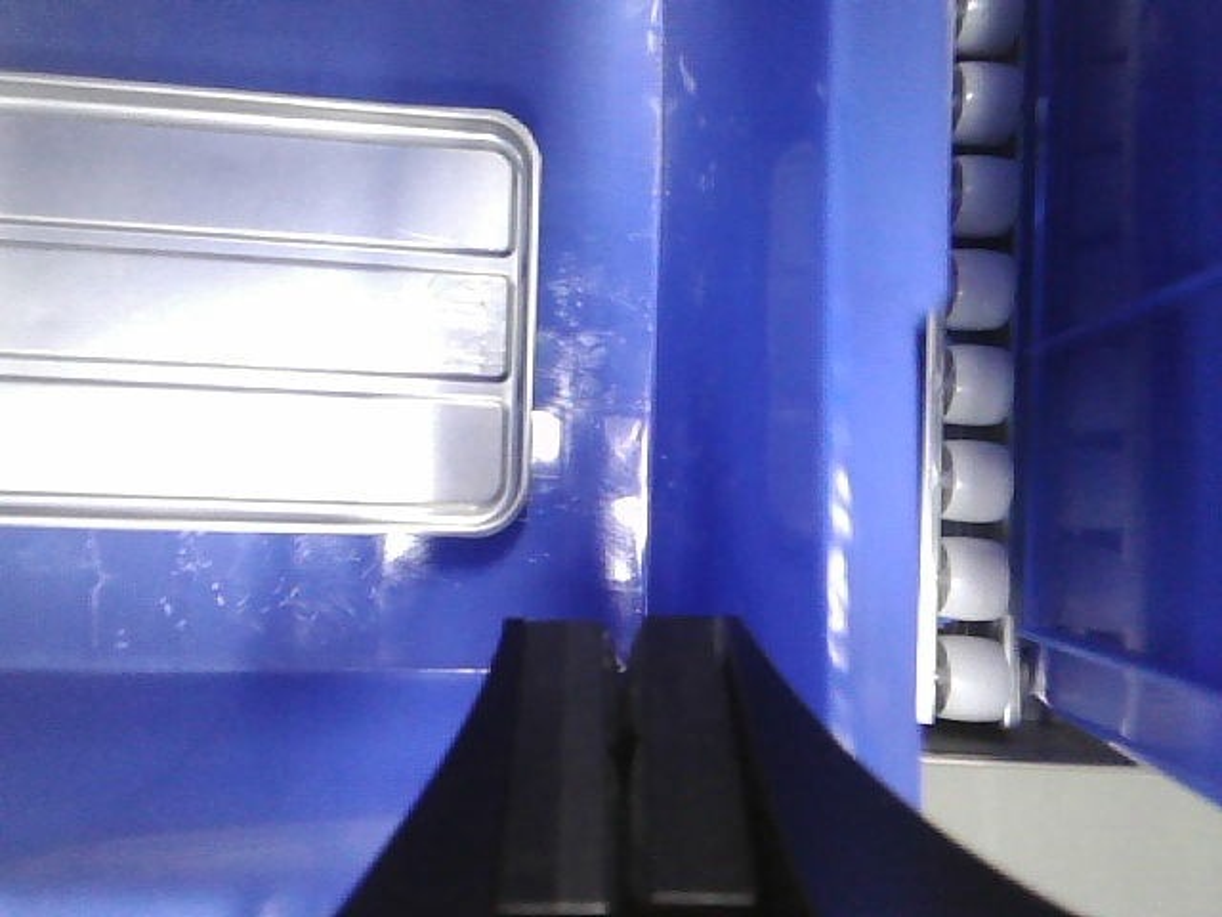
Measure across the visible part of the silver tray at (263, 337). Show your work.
True span ~ 14.8 cm
Endpoints: (257, 528), (271, 96)
Span in pixels = sqrt((271 - 257)**2 + (528 - 96)**2) = 432 px
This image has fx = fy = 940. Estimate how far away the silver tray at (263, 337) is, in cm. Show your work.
Depth = focal length * true span / span in pixels = 940 * 14.8 / 432 = 32.2 cm
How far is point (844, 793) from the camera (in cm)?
7.4
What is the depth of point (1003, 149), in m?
0.36
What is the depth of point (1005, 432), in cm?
34.8
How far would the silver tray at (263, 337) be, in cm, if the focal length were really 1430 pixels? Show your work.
Depth = focal length * true span / span in pixels = 1430 * 14.8 / 432 = 49.0 cm
